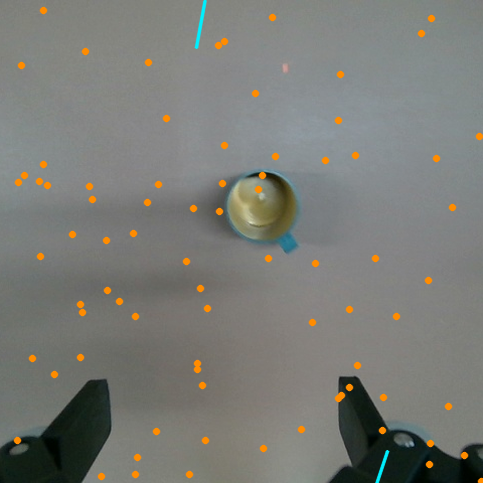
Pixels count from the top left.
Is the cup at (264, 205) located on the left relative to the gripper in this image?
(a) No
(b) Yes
a
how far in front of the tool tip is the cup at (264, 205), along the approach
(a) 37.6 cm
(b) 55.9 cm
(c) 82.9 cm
a
